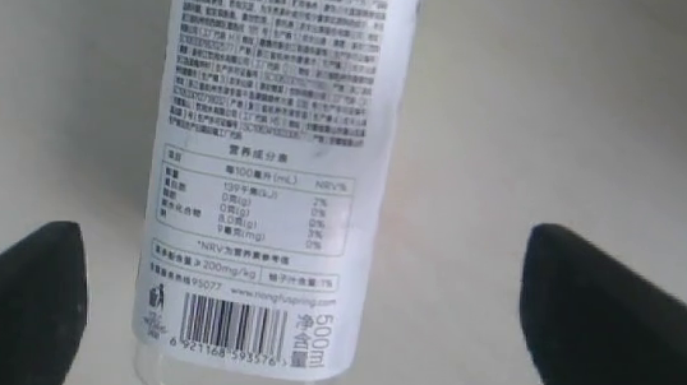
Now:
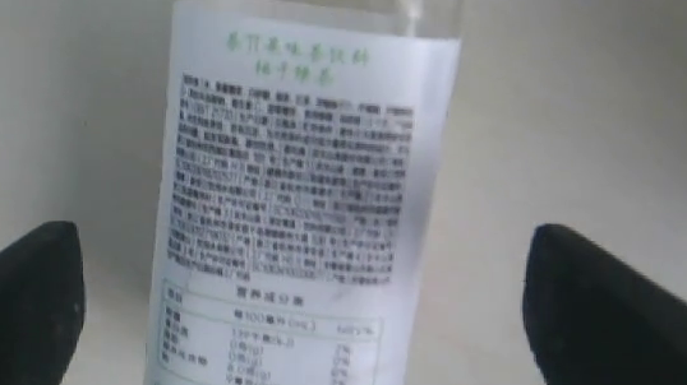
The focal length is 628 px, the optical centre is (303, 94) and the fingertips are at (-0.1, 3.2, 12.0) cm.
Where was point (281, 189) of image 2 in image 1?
[271, 57]
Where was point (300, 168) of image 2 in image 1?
[289, 39]
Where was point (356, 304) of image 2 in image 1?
[333, 162]
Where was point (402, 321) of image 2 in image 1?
[373, 186]
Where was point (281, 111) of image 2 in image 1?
out of view
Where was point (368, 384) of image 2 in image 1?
[341, 236]
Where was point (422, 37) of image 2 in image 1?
out of view
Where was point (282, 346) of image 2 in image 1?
[267, 198]
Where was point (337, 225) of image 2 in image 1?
[319, 90]
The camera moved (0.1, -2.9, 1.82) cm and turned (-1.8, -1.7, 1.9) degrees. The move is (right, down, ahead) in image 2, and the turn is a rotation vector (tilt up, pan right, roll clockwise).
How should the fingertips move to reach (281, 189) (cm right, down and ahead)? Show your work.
Same point in image 1: (271, 57)
Lens distortion: small
Corrected for the turn = (271, 57) rotated by (1.8, 1.7, -1.9) degrees = (288, 38)
Shift in y = 38 − 189 = -151 px
Pixels from centre = 38 − 94 = -56 px
Depth = (focal length × move down − pixels from centre × move ahead) ÷ shift = (628 × (-2.9) − (-56) × 1.82) ÷ (-151) = (-1821.2 − (-101.92)) ÷ (-151) = -1719.28 ÷ (-151) = 11.4 cm
Right of the camera = (x − centre x) × depth ÷ focal length = (281 − 303) × 11.4 ÷ 628 = -0.4 cm
Down from the camera = (y − centre y) × depth ÷ focal length = (189 − 94) × 11.4 ÷ 628 = 1.7 cm
Offset = (right, down, depth) − fingertips = (-0.4, 1.7, 11.4) − (-0.1, 3.2, 12.0) = (-0.3, -1.5, -0.6) cm
If I closed now, would that point be between the fingertips? maybe
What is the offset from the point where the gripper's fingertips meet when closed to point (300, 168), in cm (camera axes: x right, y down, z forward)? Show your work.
Same point in image 1: (289, 39)
Lens distortion: small
Corrected for the turn = (289, 39) rotated by (1.8, 1.7, -1.9) degrees = (305, 19)
Shift in y = 19 − 168 = -149 px
Pixels from centre = 19 − 94 = -75 px
Depth = (focal length × move down − pixels from centre × move ahead) ÷ shift = (628 × (-2.9) − (-75) × 1.82) ÷ (-149) = (-1821.2 − (-136.5)) ÷ (-149) = -1684.7 ÷ (-149) = 11.3 cm
Right of the camera = (x − centre x) × depth ÷ focal length = (300 − 303) × 11.3 ÷ 628 = -0.1 cm
Down from the camera = (y − centre y) × depth ÷ focal length = (168 − 94) × 11.3 ÷ 628 = 1.3 cm
Offset = (right, down, depth) − fingertips = (-0.1, 1.3, 11.3) − (-0.1, 3.2, 12.0) = (0.0, -1.9, -0.7) cm
If I closed now, would that point be between the fingertips? no
